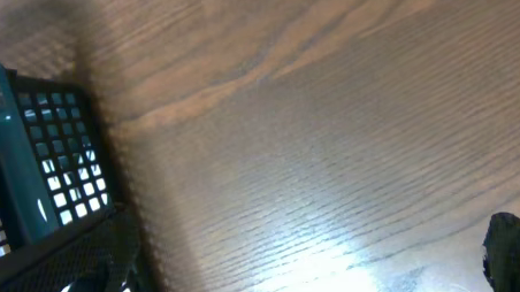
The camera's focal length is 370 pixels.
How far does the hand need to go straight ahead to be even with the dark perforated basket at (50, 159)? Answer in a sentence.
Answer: The forward offset of the dark perforated basket at (50, 159) from the gripper's fingertips along the tool axis is 141 millimetres.
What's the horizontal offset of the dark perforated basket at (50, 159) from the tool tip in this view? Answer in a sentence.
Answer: The lateral shift required before the jaws line up with the dark perforated basket at (50, 159) is 178 millimetres to the left.
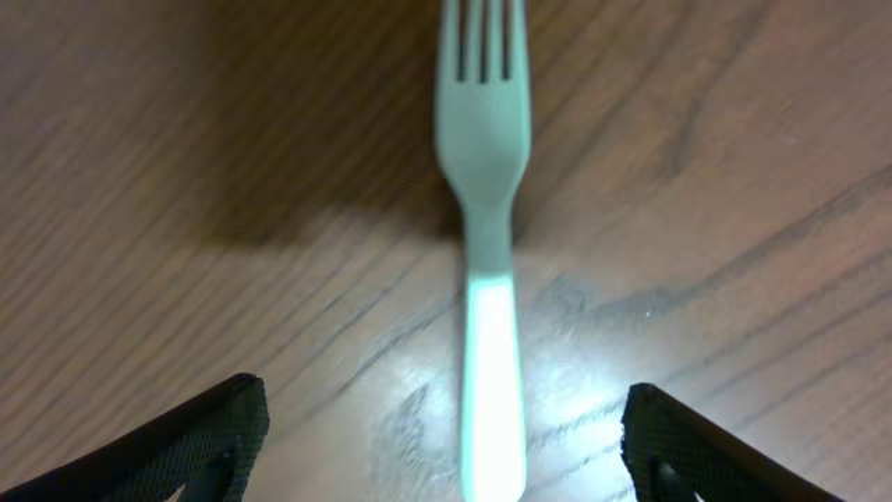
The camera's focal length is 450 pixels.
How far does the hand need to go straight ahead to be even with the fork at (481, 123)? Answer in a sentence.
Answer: The forward offset of the fork at (481, 123) from the gripper's fingertips along the tool axis is 57 millimetres.
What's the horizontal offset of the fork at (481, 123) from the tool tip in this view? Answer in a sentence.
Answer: The lateral shift required before the jaws line up with the fork at (481, 123) is 11 millimetres to the right.
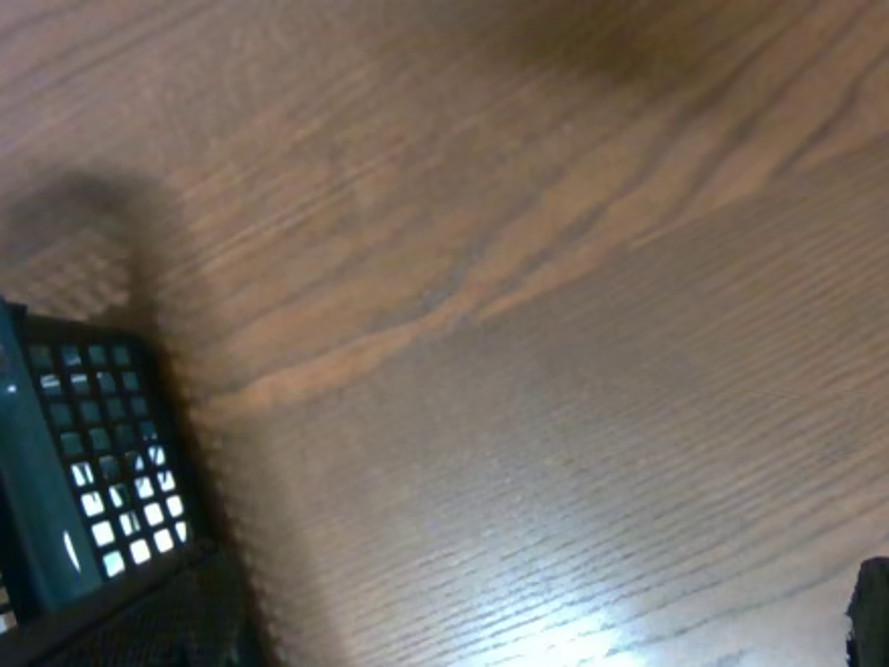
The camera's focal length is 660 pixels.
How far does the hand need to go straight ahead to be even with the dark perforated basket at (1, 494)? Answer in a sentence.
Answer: The forward offset of the dark perforated basket at (1, 494) from the gripper's fingertips along the tool axis is 190 millimetres.
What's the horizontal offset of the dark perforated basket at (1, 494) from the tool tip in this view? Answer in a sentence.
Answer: The lateral shift required before the jaws line up with the dark perforated basket at (1, 494) is 266 millimetres to the left.
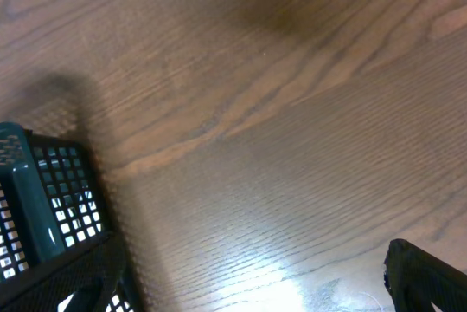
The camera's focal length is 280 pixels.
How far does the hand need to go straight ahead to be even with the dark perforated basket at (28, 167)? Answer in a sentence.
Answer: The forward offset of the dark perforated basket at (28, 167) from the gripper's fingertips along the tool axis is 140 millimetres.
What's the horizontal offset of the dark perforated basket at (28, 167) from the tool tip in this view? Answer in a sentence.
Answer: The lateral shift required before the jaws line up with the dark perforated basket at (28, 167) is 193 millimetres to the left.
